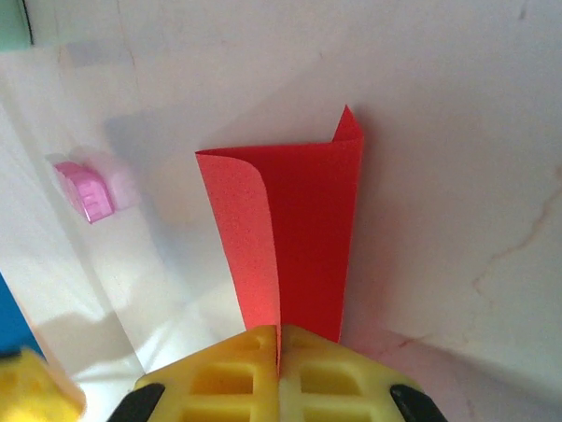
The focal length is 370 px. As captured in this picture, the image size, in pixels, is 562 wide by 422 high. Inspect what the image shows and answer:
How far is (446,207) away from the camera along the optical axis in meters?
0.073

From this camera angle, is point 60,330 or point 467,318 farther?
point 60,330

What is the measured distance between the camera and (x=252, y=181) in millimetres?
109

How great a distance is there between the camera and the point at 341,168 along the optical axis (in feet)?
0.264

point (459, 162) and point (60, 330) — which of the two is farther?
point (60, 330)

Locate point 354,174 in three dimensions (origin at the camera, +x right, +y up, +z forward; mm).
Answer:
(16, 8, 81)

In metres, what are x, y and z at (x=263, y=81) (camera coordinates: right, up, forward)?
(-0.005, 0.035, 0.100)

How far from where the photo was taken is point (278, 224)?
3.35 inches

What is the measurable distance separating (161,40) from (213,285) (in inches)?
4.71

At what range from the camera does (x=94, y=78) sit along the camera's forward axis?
8.41 inches

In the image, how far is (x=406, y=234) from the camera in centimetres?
8.4

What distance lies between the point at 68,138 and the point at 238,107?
11.99 inches

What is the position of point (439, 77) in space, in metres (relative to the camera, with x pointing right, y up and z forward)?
(0.028, 0.023, 0.064)

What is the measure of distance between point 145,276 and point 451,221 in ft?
0.999

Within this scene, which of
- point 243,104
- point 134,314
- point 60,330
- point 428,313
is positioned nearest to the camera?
point 428,313

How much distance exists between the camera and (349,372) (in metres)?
0.070

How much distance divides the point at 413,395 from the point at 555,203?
0.038 m

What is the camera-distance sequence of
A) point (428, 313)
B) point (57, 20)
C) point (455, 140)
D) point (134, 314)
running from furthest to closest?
point (134, 314) → point (57, 20) → point (428, 313) → point (455, 140)

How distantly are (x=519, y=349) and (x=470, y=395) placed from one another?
22mm

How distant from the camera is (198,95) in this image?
13.0cm

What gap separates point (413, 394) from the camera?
0.199 ft

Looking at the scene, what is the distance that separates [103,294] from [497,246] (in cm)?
73.2

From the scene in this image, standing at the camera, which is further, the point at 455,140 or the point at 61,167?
the point at 61,167
